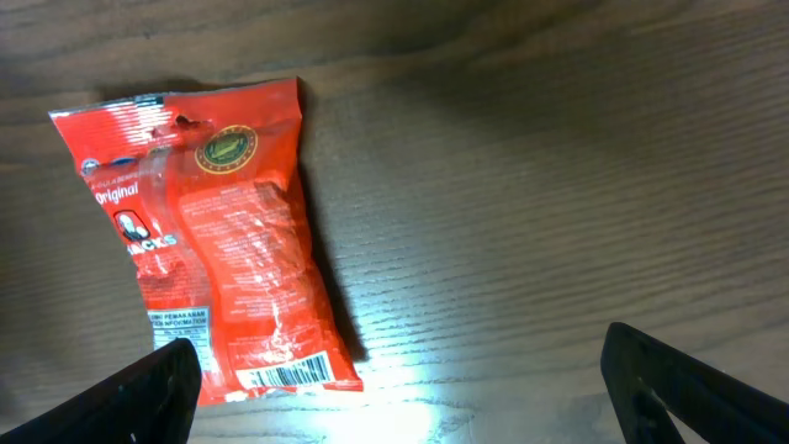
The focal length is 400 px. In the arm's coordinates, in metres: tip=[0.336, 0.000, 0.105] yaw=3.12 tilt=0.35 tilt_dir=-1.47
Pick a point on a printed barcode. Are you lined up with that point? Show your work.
Printed barcode: pixel (305, 371)
Spot straight below the gripper: (401, 267)
Offset right in the image ~ -0.045 m
Offset up in the image ~ -0.047 m
Image right, in the arm's axes = (cos(yaw), sin(yaw)) = (cos(3.12), sin(3.12)) = (-1.000, 0.022)
Image up, in the arm's axes = (-sin(yaw), cos(yaw)) = (-0.022, -1.000)
Move = offset right * image right + offset up * image up = -0.045 * (-1.000, 0.022) + (-0.047) * (-0.022, -1.000) = (0.046, 0.046) m
Goal = tip + move = (0.336, 0.000) + (0.046, 0.046) = (0.382, 0.046) m
Length of the move = sqrt(0.046**2 + 0.046**2) = 0.065 m
Lined up (within 0.02 m)? 0.065 >= 0.02, so no
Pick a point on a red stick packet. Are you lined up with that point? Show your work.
Red stick packet: pixel (185, 156)
Spot straight below the gripper: (401, 267)
Offset right in the image ~ -0.098 m
Offset up in the image ~ 0.056 m
Image right, in the arm's axes = (cos(yaw), sin(yaw)) = (cos(3.12), sin(3.12)) = (-1.000, 0.022)
Image up, in the arm's axes = (-sin(yaw), cos(yaw)) = (-0.022, -1.000)
Move = offset right * image right + offset up * image up = -0.098 * (-1.000, 0.022) + 0.056 * (-0.022, -1.000) = (0.097, -0.058) m
Goal = tip + move = (0.336, 0.000) + (0.097, -0.058) = (0.433, -0.058) m
Length of the move = sqrt(0.097**2 + (-0.058)**2) = 0.113 m
Lined up (within 0.02 m)? 0.113 >= 0.02, so no
